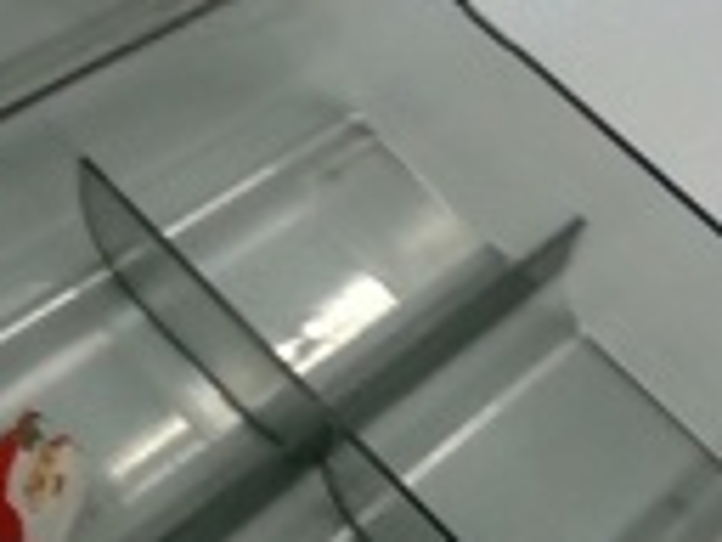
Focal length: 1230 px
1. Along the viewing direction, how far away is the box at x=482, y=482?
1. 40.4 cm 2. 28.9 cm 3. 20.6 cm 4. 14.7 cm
3.
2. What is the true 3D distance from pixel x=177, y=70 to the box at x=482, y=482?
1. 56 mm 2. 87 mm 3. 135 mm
2.
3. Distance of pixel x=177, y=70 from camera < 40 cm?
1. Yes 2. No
1.
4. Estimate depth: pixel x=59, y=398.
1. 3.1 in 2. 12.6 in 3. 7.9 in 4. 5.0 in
3.
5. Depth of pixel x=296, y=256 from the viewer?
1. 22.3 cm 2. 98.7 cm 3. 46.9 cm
1.
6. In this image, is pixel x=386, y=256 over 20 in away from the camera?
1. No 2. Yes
1.
